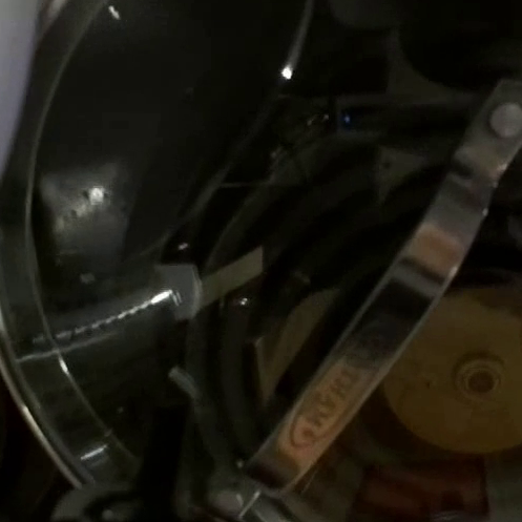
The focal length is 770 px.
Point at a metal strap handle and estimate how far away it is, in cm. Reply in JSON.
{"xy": [387, 322], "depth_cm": 15.7}
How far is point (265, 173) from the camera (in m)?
0.230
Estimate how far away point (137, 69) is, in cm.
22.4
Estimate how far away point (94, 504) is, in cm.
11.6
